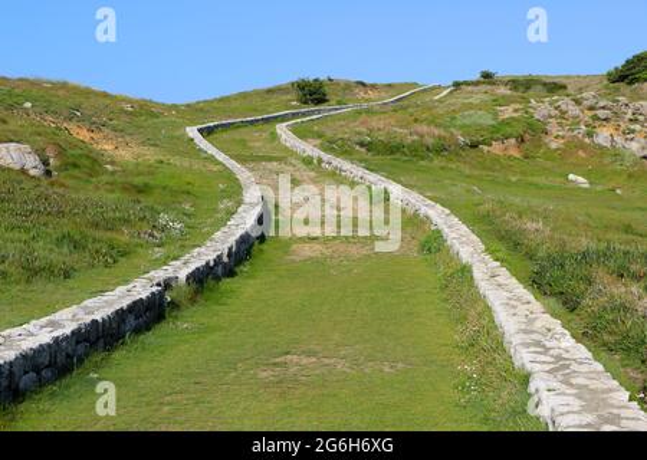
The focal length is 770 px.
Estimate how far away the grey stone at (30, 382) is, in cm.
869.9
